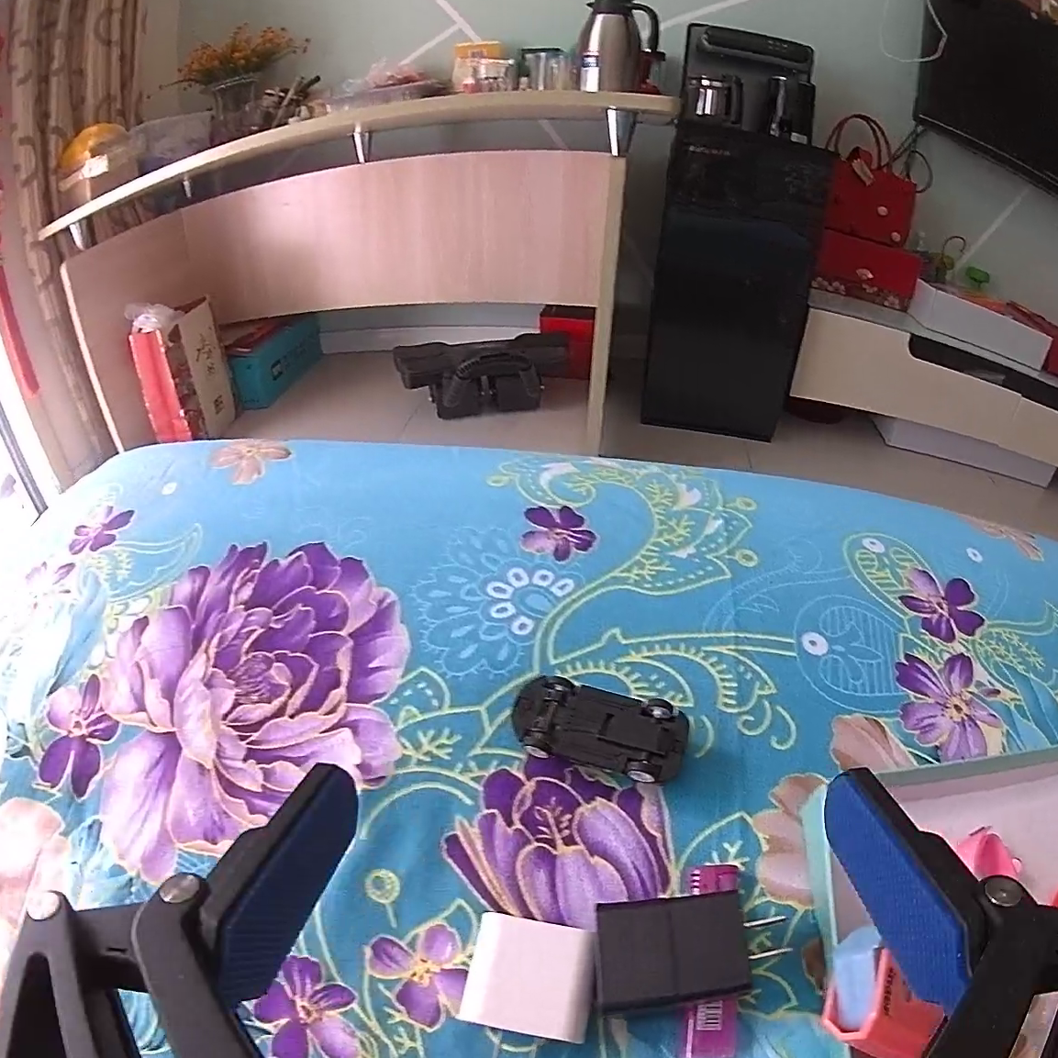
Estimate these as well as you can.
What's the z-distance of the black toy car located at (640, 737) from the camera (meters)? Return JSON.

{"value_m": 0.223}

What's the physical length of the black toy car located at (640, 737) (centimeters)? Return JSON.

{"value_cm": 7.3}

